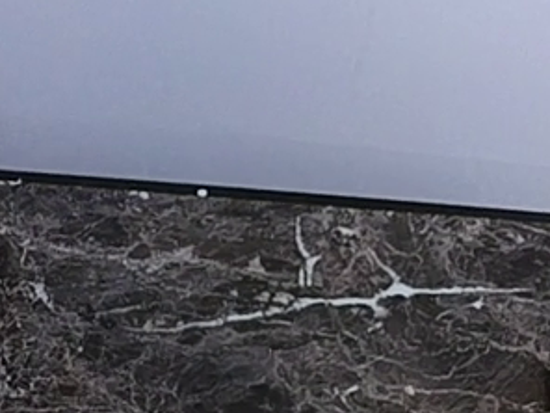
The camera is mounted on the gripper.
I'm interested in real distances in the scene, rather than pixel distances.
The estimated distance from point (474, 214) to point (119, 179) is 311 mm.
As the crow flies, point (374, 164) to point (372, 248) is 83 mm.
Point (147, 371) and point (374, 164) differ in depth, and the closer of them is point (147, 371).
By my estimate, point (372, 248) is 480 mm from the camera.
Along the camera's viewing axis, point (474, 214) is 535 mm out.
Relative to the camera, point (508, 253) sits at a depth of 485 mm.
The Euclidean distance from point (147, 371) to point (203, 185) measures 204 mm.
